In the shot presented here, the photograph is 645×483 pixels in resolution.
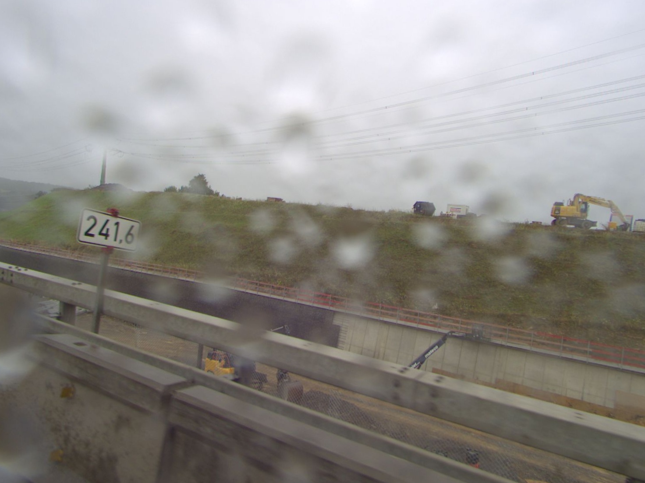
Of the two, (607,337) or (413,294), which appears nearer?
(607,337)

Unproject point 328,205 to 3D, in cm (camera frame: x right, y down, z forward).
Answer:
(102, -571, 7159)

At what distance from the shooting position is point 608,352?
100ft

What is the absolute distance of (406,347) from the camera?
38192 millimetres

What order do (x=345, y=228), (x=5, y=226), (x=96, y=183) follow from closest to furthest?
(x=5, y=226)
(x=96, y=183)
(x=345, y=228)

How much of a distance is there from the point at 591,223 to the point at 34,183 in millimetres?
58545

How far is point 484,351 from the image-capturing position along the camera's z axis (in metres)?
34.9

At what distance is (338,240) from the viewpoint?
184 ft

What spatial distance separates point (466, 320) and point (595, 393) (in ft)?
32.0

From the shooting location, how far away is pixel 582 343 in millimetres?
33889

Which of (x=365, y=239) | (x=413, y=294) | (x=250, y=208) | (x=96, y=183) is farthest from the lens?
(x=250, y=208)

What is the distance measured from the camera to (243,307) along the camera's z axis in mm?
48711

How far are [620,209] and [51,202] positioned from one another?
192 ft

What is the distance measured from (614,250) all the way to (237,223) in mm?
49994

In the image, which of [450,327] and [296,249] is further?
[296,249]

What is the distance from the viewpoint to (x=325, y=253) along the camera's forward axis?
54.2m

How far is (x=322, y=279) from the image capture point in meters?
48.7

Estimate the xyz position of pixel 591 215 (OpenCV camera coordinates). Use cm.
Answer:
(3069, -288, 5057)

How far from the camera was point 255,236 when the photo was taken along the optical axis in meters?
63.6

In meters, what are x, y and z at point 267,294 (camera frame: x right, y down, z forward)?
(-6.11, 5.64, 47.03)

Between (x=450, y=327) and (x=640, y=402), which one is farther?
(x=450, y=327)

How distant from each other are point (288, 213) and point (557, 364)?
48493mm

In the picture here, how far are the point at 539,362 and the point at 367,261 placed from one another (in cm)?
2167
